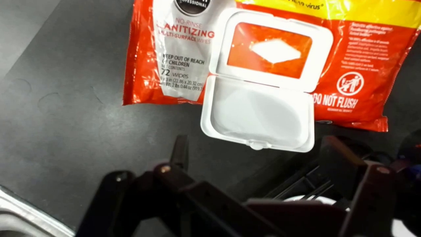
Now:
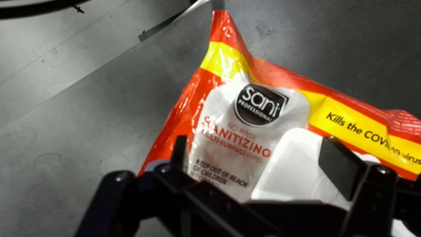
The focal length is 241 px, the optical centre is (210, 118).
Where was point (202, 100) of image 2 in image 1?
[150, 8]
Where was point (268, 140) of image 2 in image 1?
[210, 24]
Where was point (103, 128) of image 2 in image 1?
[82, 60]
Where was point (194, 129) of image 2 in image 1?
[152, 32]
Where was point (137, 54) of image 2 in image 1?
out of view
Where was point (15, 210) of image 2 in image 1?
[42, 145]
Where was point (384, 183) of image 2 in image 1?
on the gripper
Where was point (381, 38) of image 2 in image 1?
out of view
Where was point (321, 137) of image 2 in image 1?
[246, 9]
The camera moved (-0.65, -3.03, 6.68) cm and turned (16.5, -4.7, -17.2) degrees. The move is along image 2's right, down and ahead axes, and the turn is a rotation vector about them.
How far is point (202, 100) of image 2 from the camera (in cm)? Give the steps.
Match in image 1: (150, 8)
Lens distortion: small
Corrected for the turn = (150, 8) rotated by (-16.5, 4.7, 17.2) degrees = (197, 75)
Parallax in y = 75 − 100 = -25 px
Pixels from centre = 75 − 118 = -43 px
Depth = (focal length × move down − pixels from centre × move ahead) / parallax = (241 × (-3.03) − (-43) × 6.68) / (-25) = (-730.23 − (-287.24)) / (-25) = -442.99 / (-25) = 17.7 cm
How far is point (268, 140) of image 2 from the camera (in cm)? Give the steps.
Match in image 1: (210, 24)
Lens distortion: small
Corrected for the turn = (210, 24) rotated by (-16.5, 4.7, 17.2) degrees = (245, 103)
Parallax in y = 103 − 140 = -37 px
Pixels from centre = 103 − 118 = -15 px
Depth = (focal length × move down − pixels from centre × move ahead) / parallax = (241 × (-3.03) − (-15) × 6.68) / (-37) = (-730.23 − (-100.2)) / (-37) = -630.03 / (-37) = 17.0 cm
